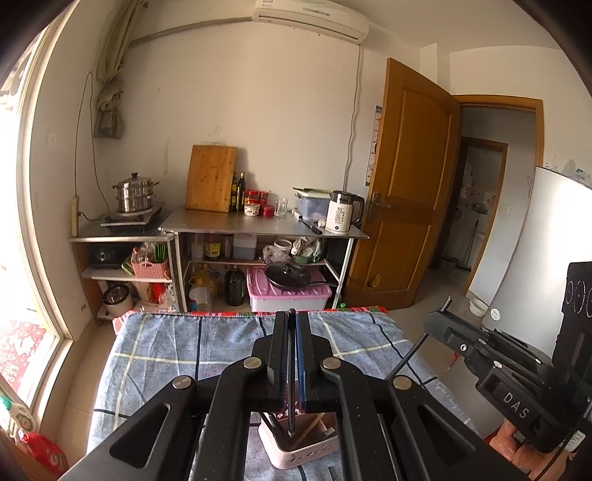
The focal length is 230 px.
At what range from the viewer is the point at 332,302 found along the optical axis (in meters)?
1.562

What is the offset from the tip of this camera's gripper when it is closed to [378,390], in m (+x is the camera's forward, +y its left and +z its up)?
(-0.061, -0.032, -0.014)

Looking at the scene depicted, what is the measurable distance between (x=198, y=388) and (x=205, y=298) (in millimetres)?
1545

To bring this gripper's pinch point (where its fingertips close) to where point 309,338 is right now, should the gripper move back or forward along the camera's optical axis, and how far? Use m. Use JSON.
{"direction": "back", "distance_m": 0.034}

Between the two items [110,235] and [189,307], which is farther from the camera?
[189,307]

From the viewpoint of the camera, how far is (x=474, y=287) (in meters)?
2.183

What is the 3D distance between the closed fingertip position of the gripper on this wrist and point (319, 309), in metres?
1.368

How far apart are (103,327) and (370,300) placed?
206.8 cm

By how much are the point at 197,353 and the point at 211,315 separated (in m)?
0.134

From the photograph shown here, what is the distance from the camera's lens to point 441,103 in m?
1.118

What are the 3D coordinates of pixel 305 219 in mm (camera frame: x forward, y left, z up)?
(1466, -78, 259)

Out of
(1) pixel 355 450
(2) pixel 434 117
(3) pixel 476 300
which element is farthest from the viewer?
(3) pixel 476 300

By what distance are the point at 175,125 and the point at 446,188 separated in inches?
81.60

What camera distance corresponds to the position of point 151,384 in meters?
0.342

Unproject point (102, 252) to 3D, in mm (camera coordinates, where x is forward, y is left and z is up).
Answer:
(1054, 1200, 39)

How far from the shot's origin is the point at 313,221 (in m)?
1.424

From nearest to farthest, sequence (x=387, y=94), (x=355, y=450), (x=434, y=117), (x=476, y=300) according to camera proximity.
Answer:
(x=355, y=450) → (x=387, y=94) → (x=434, y=117) → (x=476, y=300)

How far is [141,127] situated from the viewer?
1.105 metres

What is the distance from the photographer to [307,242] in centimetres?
162.2

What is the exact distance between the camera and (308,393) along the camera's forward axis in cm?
7.0

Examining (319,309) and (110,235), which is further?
(319,309)

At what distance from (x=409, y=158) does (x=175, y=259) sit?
1586mm

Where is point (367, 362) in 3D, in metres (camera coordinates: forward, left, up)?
(0.491, -0.180, -0.250)

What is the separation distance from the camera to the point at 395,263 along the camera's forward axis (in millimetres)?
1655

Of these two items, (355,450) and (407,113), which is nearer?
(355,450)

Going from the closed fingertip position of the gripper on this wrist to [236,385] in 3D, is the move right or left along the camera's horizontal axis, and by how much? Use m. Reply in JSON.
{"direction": "left", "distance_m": 0.019}

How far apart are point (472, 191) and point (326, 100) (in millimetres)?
2926
